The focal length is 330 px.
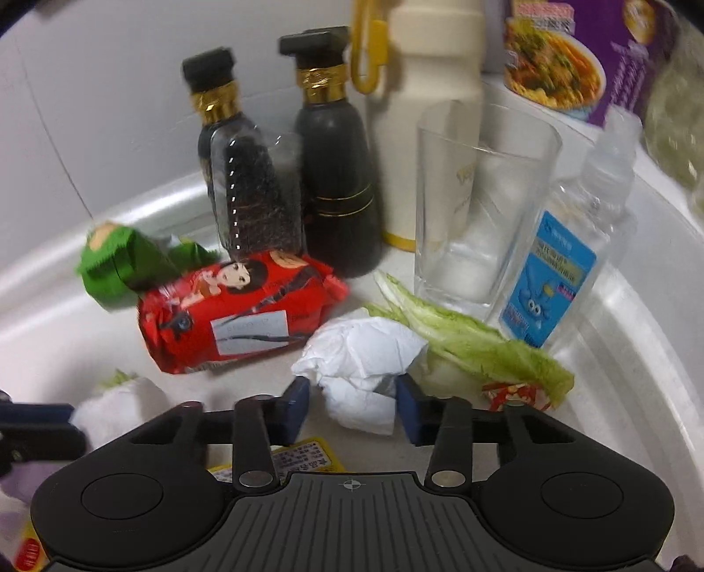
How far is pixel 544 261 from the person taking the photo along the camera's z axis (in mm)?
131

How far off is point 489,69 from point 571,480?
25.7 cm

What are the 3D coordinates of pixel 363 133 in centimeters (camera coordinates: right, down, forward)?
(0.5, -9.0, 15.6)

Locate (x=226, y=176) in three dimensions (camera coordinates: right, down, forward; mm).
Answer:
(-64, -64, 147)

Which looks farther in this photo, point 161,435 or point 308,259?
point 308,259

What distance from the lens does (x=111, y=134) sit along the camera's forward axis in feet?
0.522

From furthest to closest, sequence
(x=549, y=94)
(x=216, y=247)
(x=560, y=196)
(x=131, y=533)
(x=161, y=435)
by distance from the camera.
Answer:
(x=216, y=247), (x=549, y=94), (x=560, y=196), (x=161, y=435), (x=131, y=533)

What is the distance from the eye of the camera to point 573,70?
0.379 feet

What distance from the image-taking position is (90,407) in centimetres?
10.6

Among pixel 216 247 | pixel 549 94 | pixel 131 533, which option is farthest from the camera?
pixel 216 247

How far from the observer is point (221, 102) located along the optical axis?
0.135m

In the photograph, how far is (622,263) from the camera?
12.2 centimetres

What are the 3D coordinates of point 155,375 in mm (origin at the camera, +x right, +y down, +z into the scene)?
(-127, 46, 177)

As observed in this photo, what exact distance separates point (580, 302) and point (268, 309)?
148 mm

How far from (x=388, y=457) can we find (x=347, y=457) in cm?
1.9

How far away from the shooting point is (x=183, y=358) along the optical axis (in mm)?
148

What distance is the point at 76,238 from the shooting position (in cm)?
19.5

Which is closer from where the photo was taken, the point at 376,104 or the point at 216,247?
the point at 376,104

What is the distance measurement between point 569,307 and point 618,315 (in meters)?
0.033

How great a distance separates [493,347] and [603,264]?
65 mm

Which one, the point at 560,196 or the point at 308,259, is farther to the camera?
the point at 308,259

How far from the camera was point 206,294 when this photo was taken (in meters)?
0.152

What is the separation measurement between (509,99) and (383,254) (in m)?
0.139
